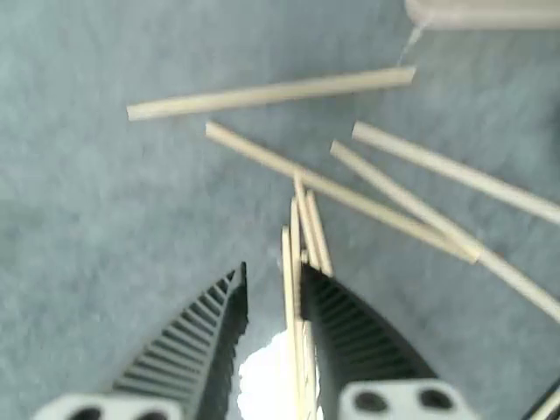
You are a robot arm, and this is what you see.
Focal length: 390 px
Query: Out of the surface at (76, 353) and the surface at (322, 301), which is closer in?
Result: the surface at (322, 301)
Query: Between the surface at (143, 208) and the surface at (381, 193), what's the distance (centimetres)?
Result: 16.3 cm
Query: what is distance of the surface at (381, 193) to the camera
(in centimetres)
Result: 26.1 cm
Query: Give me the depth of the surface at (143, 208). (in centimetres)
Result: 27.7 cm
